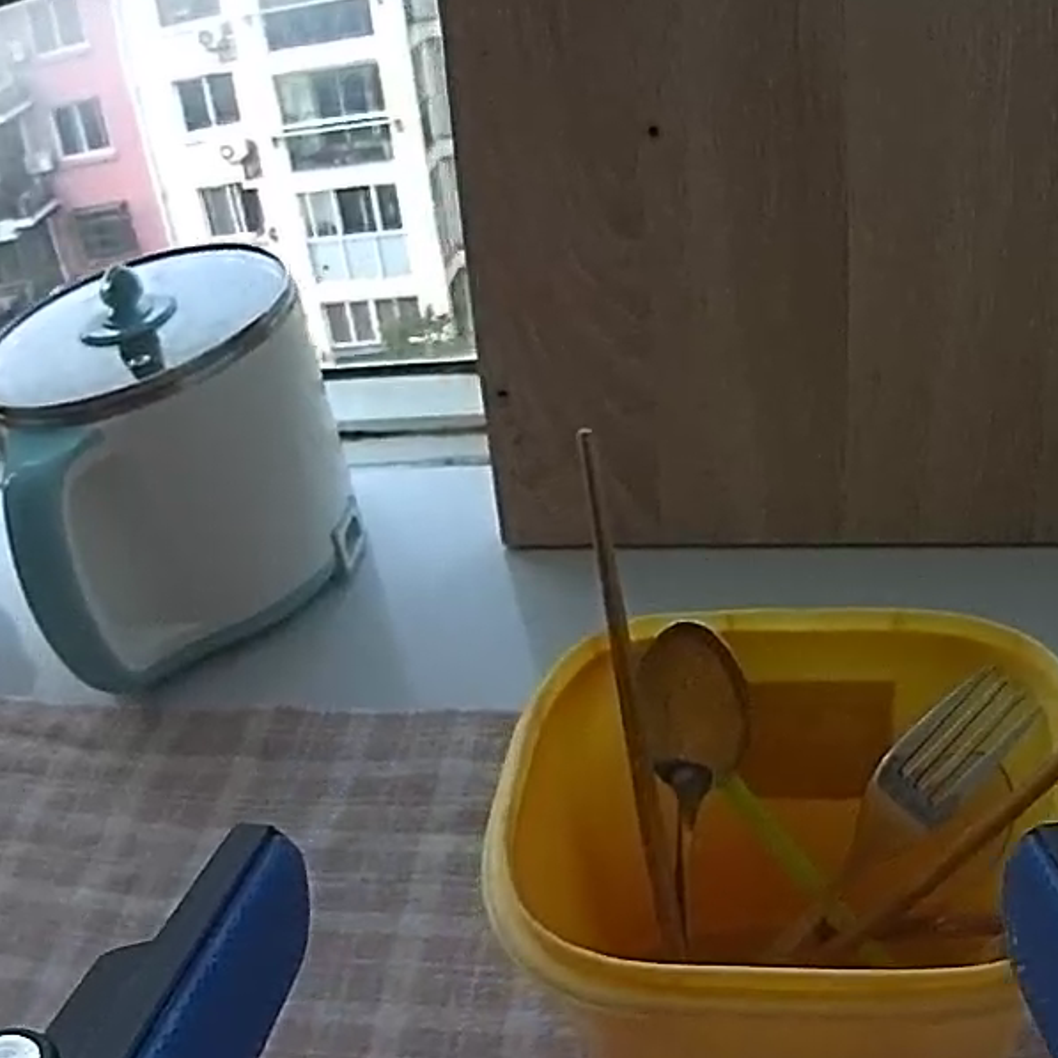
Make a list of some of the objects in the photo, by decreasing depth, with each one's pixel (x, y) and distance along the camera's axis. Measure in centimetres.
1. metal spoon: [692, 690]; 29.1 cm
2. metal fork: [963, 743]; 27.7 cm

